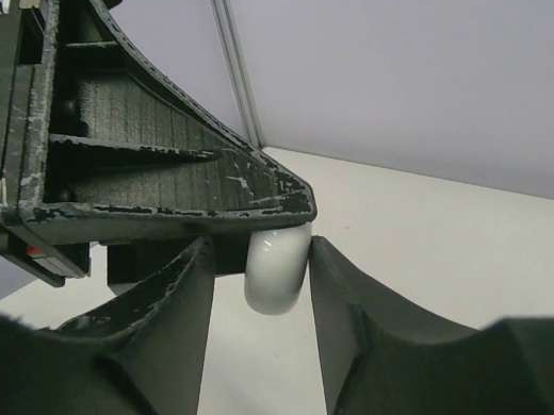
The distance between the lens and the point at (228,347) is 44 cm.
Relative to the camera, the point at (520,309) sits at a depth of 41 cm.
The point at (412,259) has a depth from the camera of 50 cm.
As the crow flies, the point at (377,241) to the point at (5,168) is 49 cm.
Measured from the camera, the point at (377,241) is 55 cm away.
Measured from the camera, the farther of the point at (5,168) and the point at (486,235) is the point at (486,235).
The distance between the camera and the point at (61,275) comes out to 15 cm.
